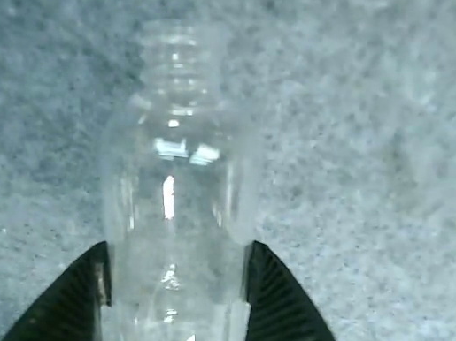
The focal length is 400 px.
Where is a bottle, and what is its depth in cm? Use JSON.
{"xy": [180, 167], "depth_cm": 11.7}
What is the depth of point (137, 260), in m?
0.130
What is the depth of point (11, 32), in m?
0.111
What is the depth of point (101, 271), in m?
0.111
